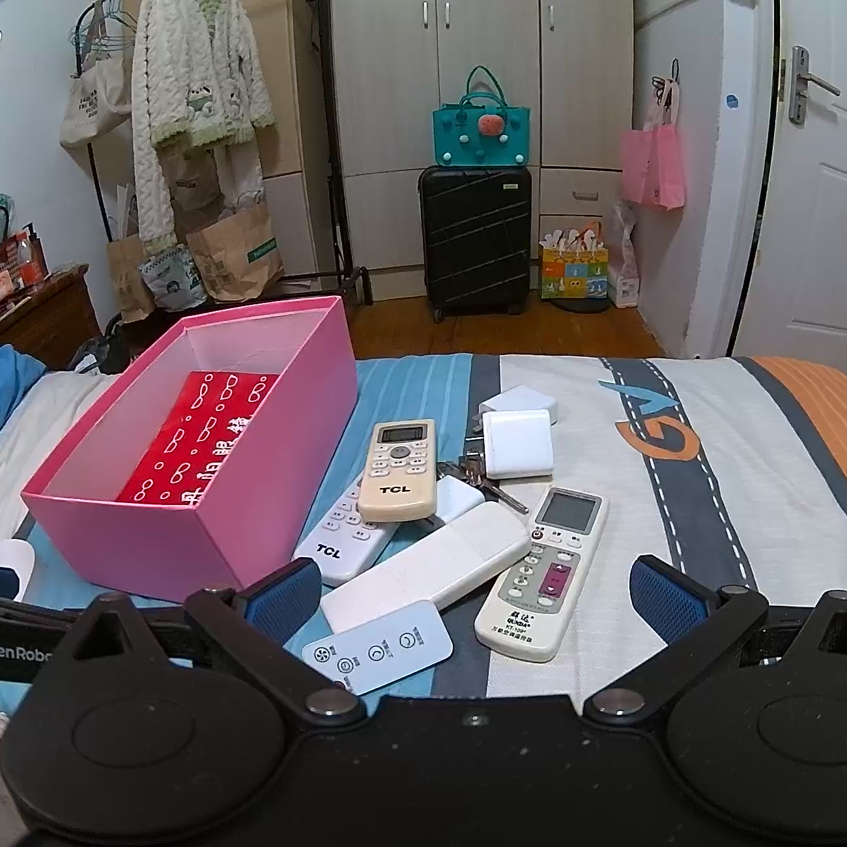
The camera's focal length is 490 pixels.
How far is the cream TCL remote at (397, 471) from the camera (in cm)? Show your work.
Physical size ≈ 5.6 cm
Opposite edges: (363, 471), (435, 471)
Apparent size = 435 − 363 = 72 px
Distance from the camera = focal length × physical size / apparent size = 490 × 5.6 / 72 = 38.1 cm
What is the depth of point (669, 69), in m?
1.056
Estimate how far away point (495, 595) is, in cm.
31.0
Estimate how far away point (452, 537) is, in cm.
33.6
